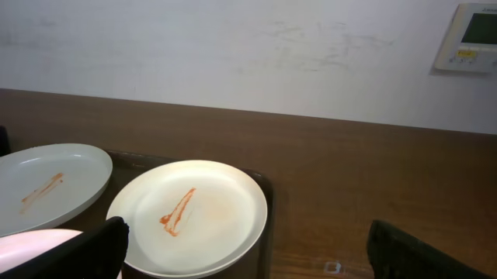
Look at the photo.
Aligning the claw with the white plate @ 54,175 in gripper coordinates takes 28.5 cm left and 13.2 cm down.
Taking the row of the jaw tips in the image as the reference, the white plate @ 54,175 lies above it.
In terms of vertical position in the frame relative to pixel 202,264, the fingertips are further up.
